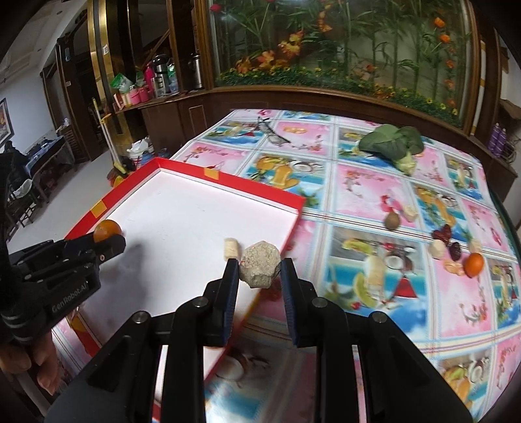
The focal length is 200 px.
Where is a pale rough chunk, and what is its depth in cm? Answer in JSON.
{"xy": [259, 267], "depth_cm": 11.5}
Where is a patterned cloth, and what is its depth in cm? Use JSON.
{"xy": [330, 259], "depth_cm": 18.9}
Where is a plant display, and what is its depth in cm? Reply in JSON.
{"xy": [299, 49], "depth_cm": 80.6}
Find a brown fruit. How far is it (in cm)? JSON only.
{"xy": [107, 228], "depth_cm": 15.4}
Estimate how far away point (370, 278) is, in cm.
16.8
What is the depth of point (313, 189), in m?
0.269
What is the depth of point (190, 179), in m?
0.285
